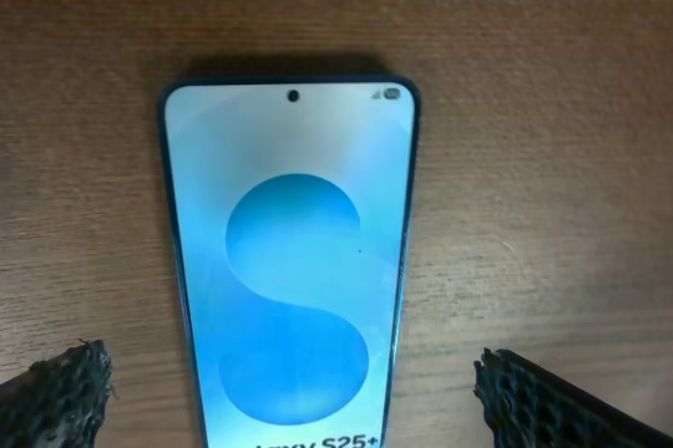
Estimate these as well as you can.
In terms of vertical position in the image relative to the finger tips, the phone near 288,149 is further up.
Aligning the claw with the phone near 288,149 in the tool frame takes 0.3 cm to the left and 3.9 cm up.
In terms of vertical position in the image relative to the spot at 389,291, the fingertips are further down.
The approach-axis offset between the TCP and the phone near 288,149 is 4.7 cm.
